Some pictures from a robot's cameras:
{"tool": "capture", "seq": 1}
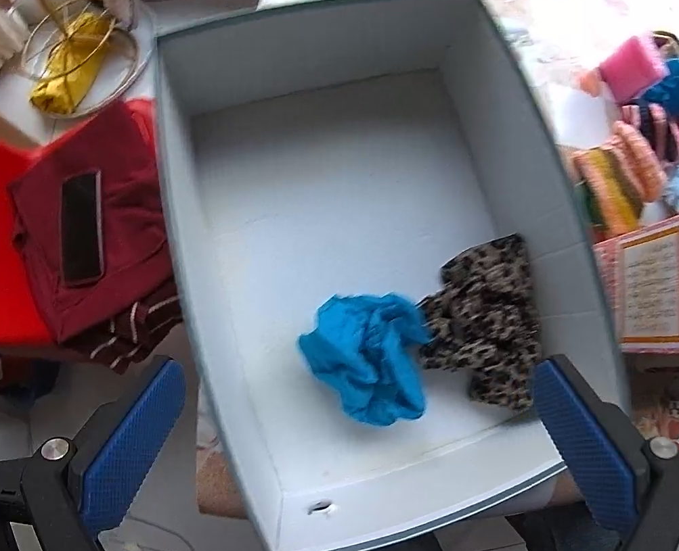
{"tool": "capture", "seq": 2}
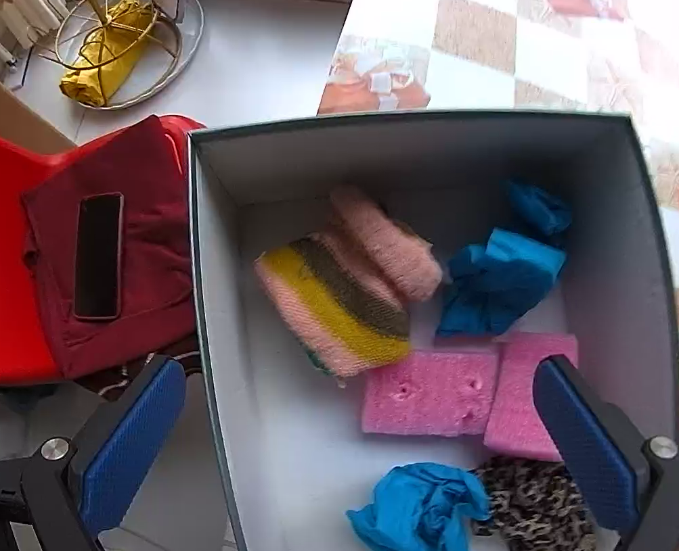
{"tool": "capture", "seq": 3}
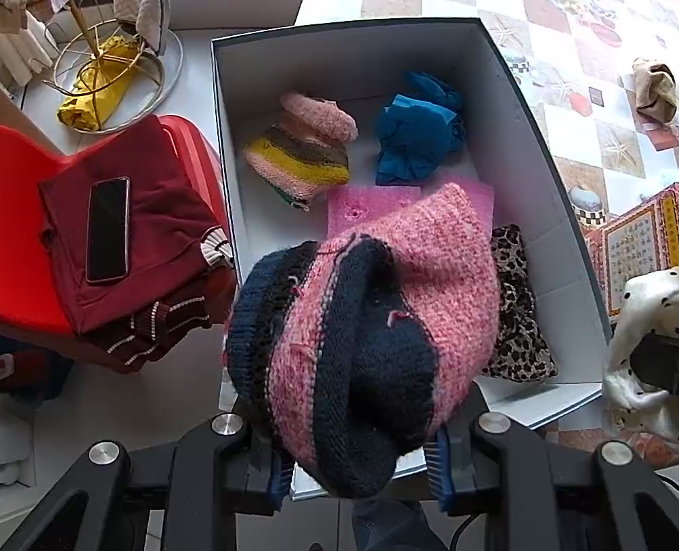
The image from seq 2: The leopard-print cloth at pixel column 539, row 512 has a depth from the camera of 19.1 cm.
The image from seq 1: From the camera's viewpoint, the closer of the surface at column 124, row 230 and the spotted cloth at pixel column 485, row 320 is the spotted cloth at pixel column 485, row 320.
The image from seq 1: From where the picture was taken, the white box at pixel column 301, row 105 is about 28.8 cm away.
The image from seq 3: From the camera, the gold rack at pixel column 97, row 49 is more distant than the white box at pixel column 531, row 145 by 52.9 cm.
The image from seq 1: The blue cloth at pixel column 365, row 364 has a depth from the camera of 22.5 cm.
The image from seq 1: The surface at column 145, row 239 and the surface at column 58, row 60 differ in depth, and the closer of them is the surface at column 145, row 239.
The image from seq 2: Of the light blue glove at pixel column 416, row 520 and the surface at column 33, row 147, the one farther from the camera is the surface at column 33, row 147.
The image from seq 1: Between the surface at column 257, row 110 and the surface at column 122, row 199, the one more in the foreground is the surface at column 257, row 110.
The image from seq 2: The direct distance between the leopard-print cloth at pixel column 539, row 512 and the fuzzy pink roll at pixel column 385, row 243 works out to 17.9 cm.
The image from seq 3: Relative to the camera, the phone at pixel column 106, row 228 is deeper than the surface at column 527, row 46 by 17.2 cm.
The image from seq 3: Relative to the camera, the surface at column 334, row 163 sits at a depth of 28.1 cm.
